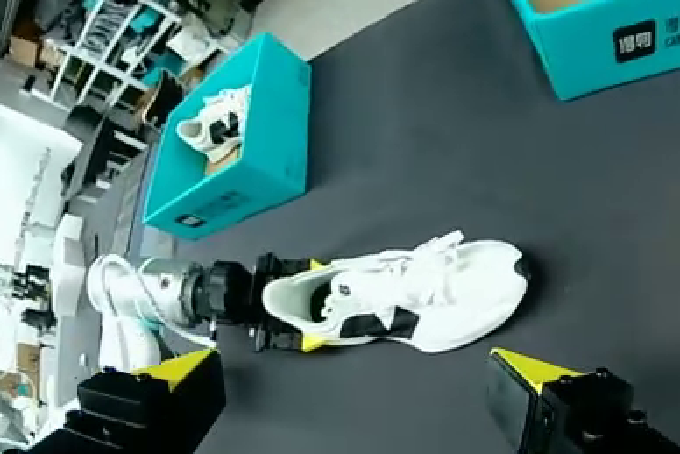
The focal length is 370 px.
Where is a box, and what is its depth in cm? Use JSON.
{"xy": [191, 202], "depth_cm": 61.7}
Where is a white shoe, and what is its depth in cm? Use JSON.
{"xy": [437, 297], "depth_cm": 34.1}
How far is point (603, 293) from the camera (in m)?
0.303
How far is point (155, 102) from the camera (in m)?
1.415
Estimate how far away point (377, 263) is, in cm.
38.5
